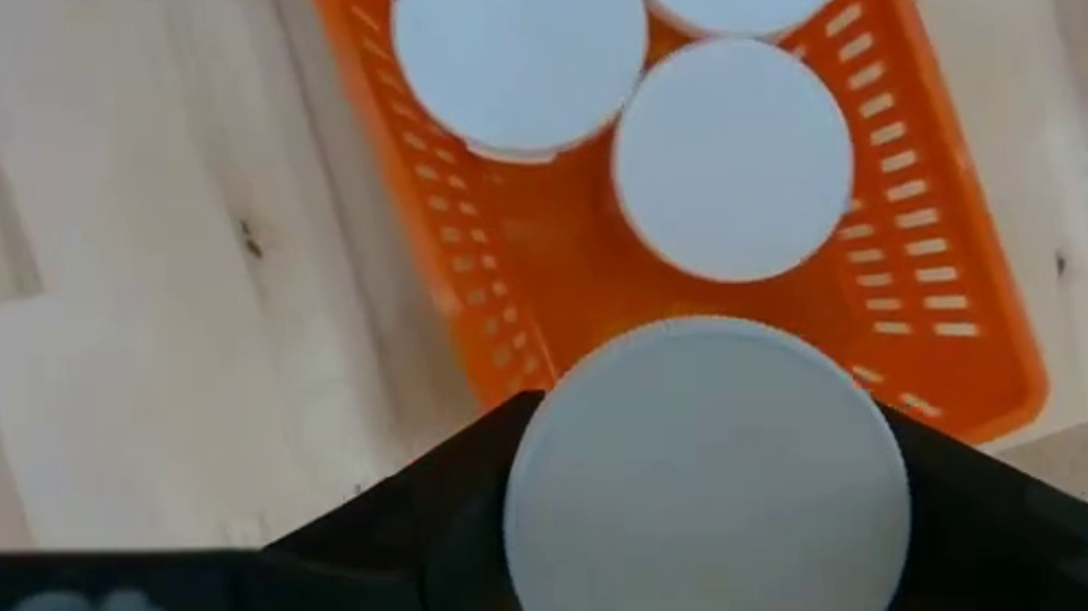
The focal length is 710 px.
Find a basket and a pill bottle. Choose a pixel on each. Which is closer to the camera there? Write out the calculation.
Basket: at (955, 273), depth ≈ 16.2 cm
Pill bottle: at (706, 502), depth ≈ 7.6 cm
Compare the depths: 7.6 < 16.2
Answer: pill bottle
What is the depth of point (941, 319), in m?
0.172
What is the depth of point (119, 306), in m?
0.184
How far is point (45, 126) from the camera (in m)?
0.181
